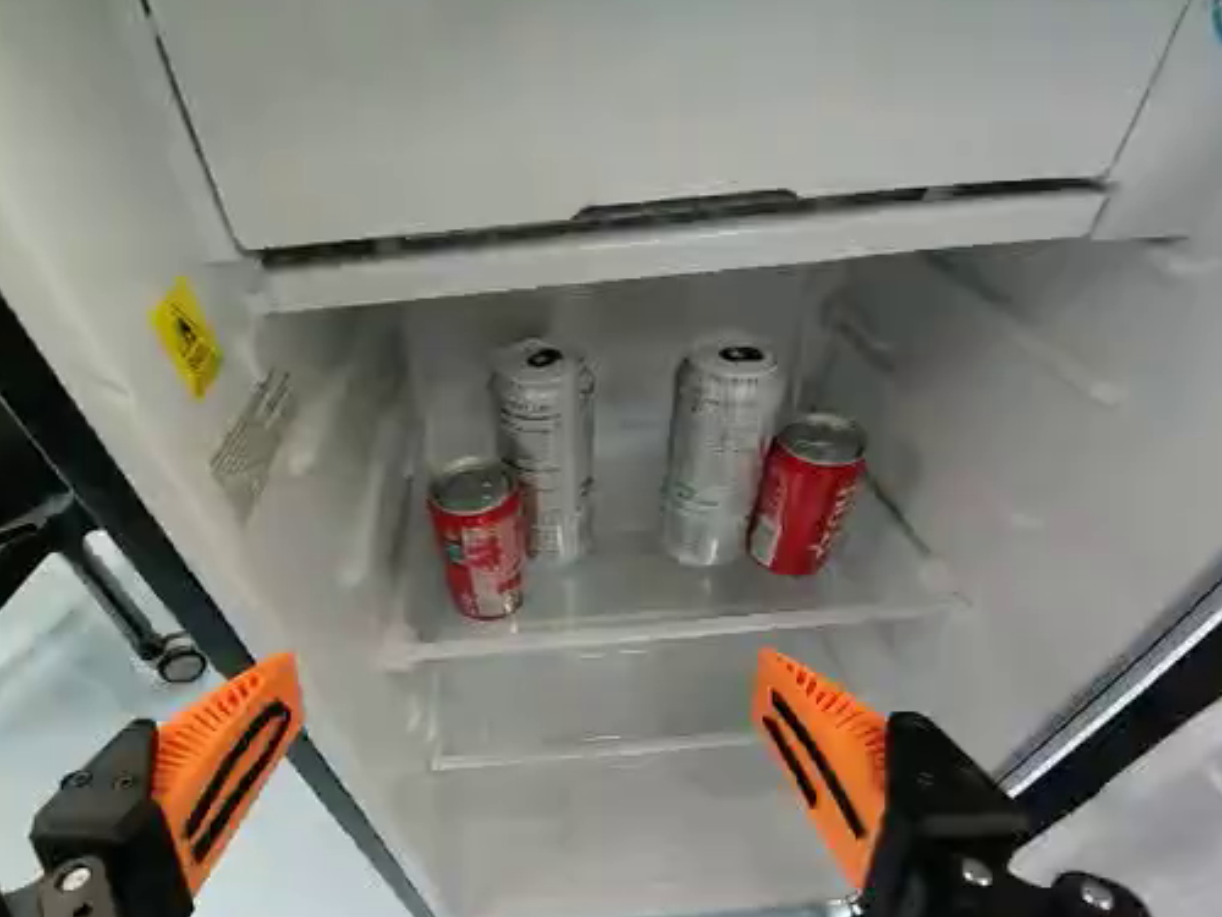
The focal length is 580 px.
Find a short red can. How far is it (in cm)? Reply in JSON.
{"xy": [477, 546], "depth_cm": 36.3}
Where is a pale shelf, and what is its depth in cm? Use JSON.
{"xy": [629, 590], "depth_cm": 42.9}
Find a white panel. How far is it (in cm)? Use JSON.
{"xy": [653, 77], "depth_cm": 18.7}
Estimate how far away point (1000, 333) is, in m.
0.34
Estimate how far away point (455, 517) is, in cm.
35.0
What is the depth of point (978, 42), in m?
0.18
